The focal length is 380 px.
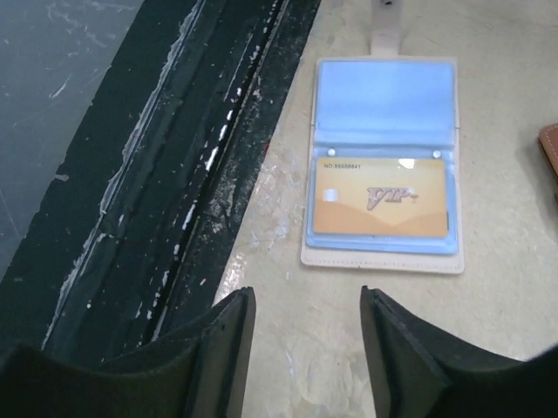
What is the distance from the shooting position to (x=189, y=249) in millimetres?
270

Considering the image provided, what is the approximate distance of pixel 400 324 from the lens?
0.094 metres

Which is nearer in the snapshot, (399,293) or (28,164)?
(399,293)

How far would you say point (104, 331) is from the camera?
26.1cm

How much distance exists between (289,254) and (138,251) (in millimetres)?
106

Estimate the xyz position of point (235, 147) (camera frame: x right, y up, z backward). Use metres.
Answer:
(-0.031, 0.045, -0.284)

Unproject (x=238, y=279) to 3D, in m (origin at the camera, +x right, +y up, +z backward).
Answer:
(-0.027, -0.048, -0.258)

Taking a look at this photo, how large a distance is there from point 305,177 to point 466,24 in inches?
6.73

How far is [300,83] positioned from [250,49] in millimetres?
50

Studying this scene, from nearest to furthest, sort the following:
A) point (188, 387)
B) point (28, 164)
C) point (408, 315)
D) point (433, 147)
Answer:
1. point (188, 387)
2. point (408, 315)
3. point (433, 147)
4. point (28, 164)

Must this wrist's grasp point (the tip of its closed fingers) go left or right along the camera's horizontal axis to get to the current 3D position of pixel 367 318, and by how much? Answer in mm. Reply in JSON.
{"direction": "right", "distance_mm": 19}

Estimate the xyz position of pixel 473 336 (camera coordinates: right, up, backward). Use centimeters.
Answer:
(12.0, -7.9, -22.1)

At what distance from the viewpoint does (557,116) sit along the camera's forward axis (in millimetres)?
246

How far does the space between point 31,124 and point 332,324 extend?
0.276 metres

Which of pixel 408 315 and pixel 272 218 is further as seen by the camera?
pixel 272 218

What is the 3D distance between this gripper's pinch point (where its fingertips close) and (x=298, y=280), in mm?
105

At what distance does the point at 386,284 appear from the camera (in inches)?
9.42

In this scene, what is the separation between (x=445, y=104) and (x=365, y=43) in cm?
8.0

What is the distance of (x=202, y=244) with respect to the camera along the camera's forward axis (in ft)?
0.885

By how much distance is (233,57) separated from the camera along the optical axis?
0.994 ft

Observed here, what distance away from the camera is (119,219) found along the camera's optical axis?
0.281 metres

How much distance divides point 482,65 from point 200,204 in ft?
0.753

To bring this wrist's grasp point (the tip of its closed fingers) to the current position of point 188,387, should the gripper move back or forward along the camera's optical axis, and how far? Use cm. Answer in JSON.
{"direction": "back", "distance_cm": 7.9}

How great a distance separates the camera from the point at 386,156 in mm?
254

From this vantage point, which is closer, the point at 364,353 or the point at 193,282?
the point at 364,353

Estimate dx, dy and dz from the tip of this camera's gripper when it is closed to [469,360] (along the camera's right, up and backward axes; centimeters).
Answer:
(2.4, 0.0, 8.1)

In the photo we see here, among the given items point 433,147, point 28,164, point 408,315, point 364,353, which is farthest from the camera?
point 28,164
